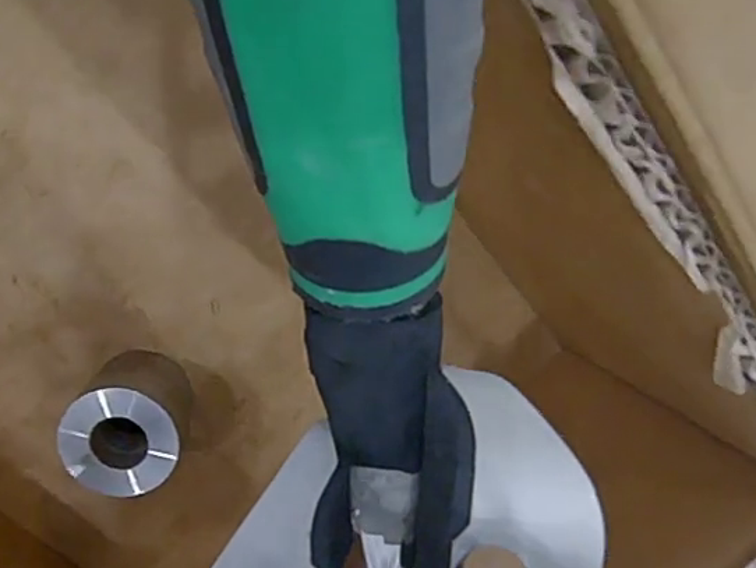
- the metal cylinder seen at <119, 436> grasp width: 5 cm
